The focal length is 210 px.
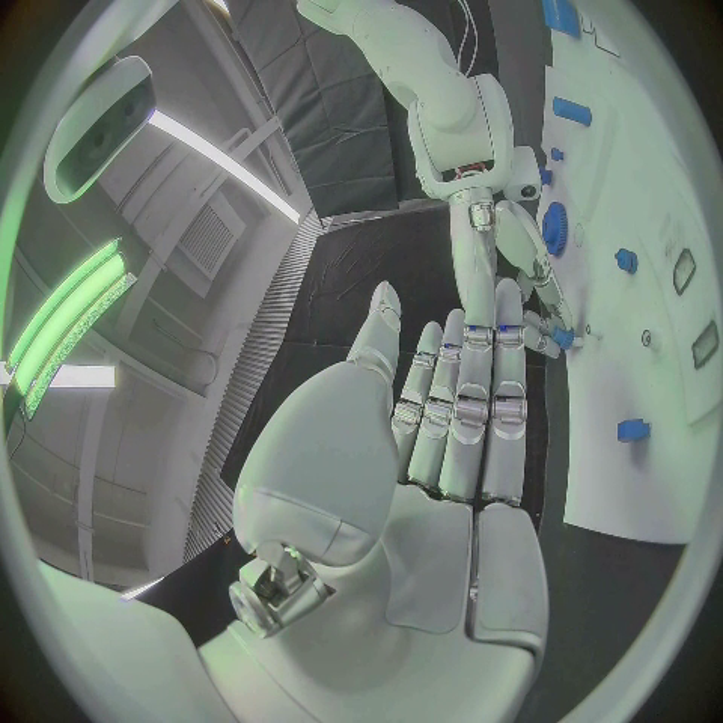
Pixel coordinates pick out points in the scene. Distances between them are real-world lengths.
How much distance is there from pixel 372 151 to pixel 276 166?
191.1 cm

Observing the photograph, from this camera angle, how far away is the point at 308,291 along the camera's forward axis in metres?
1.319

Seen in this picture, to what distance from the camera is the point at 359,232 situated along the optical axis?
1.286m

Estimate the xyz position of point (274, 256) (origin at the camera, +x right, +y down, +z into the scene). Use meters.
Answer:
(-0.962, -0.933, 1.943)

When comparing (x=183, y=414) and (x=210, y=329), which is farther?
(x=210, y=329)

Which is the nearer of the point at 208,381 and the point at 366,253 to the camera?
the point at 366,253

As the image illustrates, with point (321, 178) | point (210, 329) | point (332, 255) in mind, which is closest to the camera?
point (321, 178)

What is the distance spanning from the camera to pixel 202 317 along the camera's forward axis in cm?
169.5

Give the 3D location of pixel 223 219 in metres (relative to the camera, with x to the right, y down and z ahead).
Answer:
(-1.535, -1.276, 1.690)

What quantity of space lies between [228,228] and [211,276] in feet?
1.543

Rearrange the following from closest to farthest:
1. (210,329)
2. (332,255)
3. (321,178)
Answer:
(321,178), (332,255), (210,329)

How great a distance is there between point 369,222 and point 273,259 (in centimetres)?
121.1

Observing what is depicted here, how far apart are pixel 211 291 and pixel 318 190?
4.928 feet

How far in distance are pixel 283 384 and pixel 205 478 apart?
3.390 feet

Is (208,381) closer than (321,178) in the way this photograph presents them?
No

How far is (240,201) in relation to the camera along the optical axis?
5.918 ft

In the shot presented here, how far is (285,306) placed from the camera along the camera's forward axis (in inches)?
56.97

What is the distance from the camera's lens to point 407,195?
1.123 m

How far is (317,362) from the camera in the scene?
3.489 ft

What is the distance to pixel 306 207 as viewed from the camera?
1.922 metres

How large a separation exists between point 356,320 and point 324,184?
794 millimetres

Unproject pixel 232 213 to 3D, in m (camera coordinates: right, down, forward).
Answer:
(-1.475, -1.364, 1.758)

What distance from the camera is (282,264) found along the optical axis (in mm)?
1737
